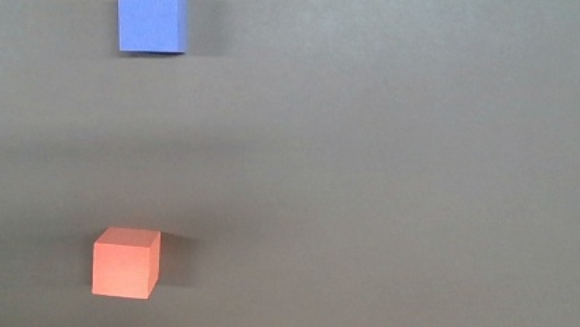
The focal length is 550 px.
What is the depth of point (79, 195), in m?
0.643
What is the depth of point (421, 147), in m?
0.628
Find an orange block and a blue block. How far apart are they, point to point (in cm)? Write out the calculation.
Orange block: pixel (124, 253), depth ≈ 59.4 cm
Blue block: pixel (149, 16), depth ≈ 54.6 cm
Gap across the image ≈ 24.8 cm
Depth gap = 59.4 - 54.6 = 4.8 cm
Straight-line distance = sqrt(gap across the image^2 + depth gap^2) = sqrt(24.8^2 + 4.8^2) = 25.3 cm
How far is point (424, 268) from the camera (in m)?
0.657
